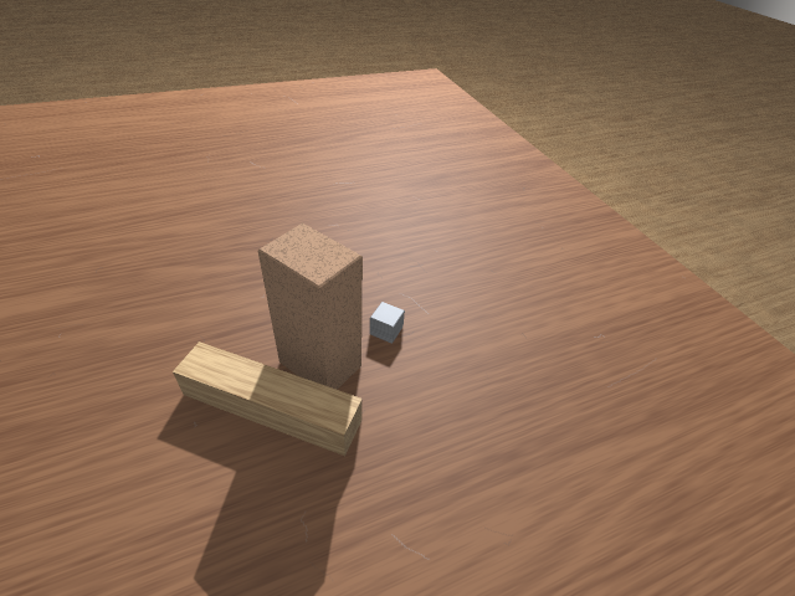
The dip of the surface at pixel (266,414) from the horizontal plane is 90 degrees.
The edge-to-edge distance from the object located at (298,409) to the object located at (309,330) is 6 mm.
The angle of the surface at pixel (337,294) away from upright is 0 degrees.
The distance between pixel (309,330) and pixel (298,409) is 43 mm.
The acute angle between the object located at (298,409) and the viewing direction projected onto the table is 74 degrees.
